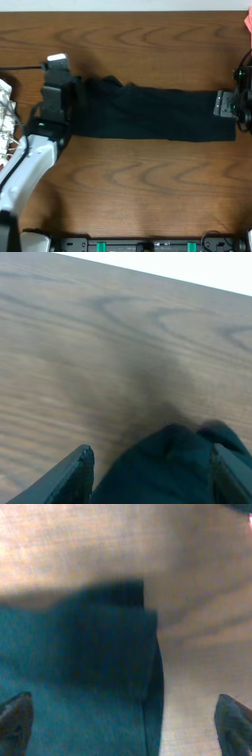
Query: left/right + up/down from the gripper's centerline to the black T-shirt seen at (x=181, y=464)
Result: Adjust 37 mm to the right and 120 mm down.
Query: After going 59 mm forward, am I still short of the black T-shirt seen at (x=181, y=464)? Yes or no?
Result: Yes
